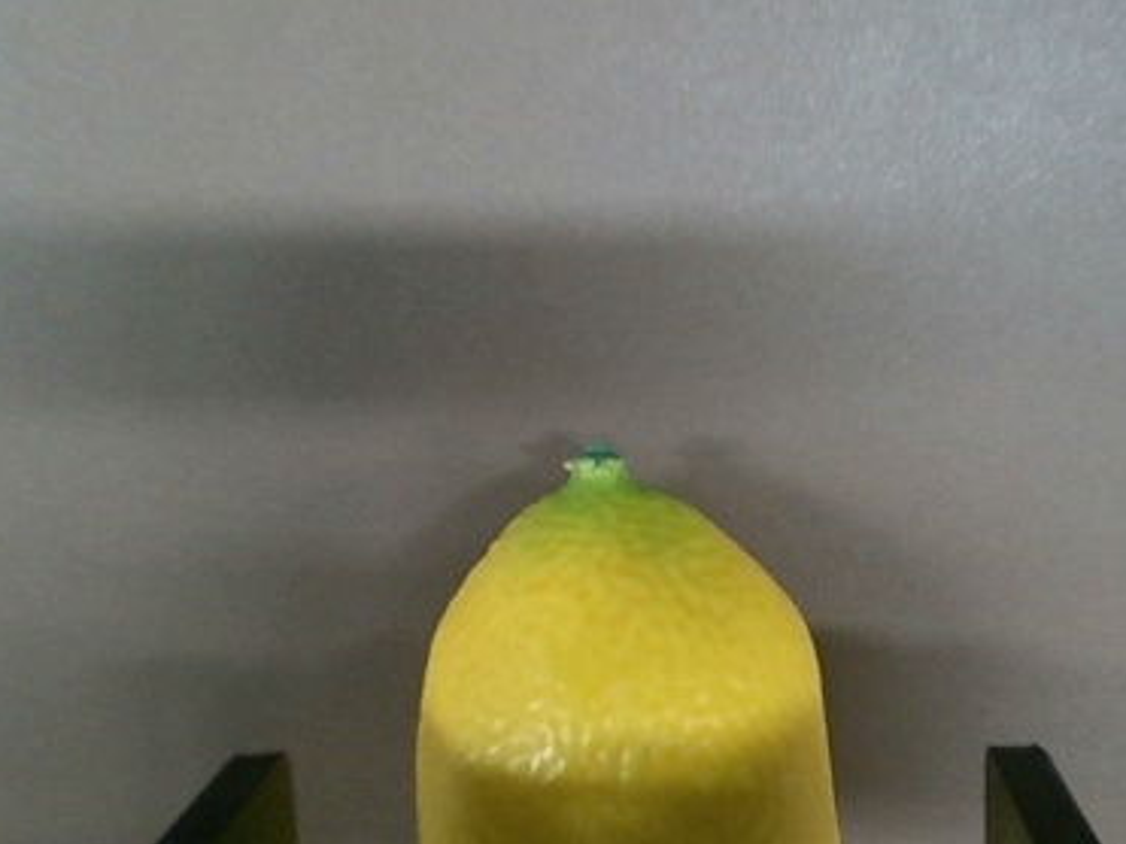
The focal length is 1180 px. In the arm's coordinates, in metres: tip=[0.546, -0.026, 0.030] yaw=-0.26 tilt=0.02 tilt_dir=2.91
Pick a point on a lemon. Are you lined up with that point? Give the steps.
Lemon: pixel (629, 833)
Going straight down, the gripper lands at: (643, 766)
Offset right in the image ≈ -0.001 m
Offset up in the image ≈ 0.002 m
Image right, in the arm's axes = (cos(yaw), sin(yaw)) = (cos(-0.26), sin(-0.26)) = (0.966, -0.257)
Image up, in the arm's axes = (-sin(yaw), cos(yaw)) = (0.257, 0.966)
Move = offset right × image right + offset up × image up = -0.001 × (0.966, -0.257) + 0.002 × (0.257, 0.966) = (0.000, 0.002) m
Target = tip + move = (0.546, -0.026) + (0.000, 0.002) = (0.546, -0.024) m
Distance to move = √(0.000² + 0.002²) = 0.002 m
Lined up (within 0.02 m)? 0.002 < 0.02, so yes
